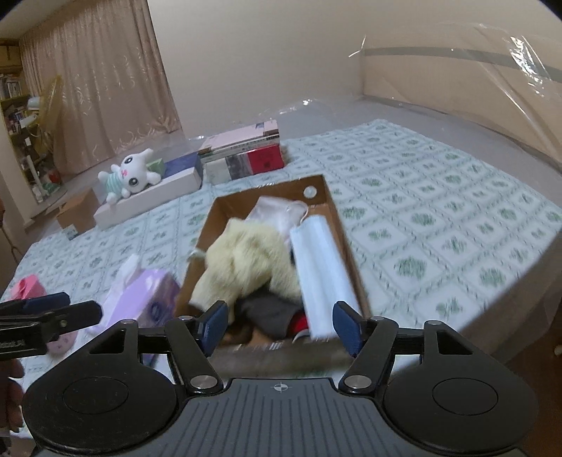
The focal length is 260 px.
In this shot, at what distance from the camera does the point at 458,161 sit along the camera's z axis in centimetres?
57.8

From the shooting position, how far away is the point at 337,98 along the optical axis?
1.509 metres

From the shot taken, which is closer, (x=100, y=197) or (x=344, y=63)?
(x=100, y=197)

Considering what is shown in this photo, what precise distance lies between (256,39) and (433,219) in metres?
1.451

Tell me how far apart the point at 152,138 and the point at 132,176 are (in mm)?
1655

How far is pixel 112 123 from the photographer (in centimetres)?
177.7

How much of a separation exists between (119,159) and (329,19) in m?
1.853

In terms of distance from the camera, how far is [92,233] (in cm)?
69.5

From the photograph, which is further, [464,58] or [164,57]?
[164,57]

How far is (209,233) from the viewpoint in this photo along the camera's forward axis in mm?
436

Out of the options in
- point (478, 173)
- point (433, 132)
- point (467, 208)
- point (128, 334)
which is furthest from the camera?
point (433, 132)

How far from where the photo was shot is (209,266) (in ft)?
0.961

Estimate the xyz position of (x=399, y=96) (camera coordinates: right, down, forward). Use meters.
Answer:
(0.685, -0.842, 1.230)

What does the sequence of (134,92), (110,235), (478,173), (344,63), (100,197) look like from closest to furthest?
(478,173) < (110,235) < (100,197) < (344,63) < (134,92)

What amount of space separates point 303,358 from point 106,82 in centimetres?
248.2

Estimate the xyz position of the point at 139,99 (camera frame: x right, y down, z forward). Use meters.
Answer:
(-1.196, -1.225, 1.766)

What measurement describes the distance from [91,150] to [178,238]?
2.149 m

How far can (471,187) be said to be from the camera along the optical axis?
48.3 centimetres

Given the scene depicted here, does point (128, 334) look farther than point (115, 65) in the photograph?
No

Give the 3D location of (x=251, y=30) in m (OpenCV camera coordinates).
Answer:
(-0.168, -1.240, 1.160)

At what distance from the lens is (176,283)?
14.83 inches

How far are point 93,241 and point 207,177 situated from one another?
0.405 metres

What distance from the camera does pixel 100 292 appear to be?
45.5cm
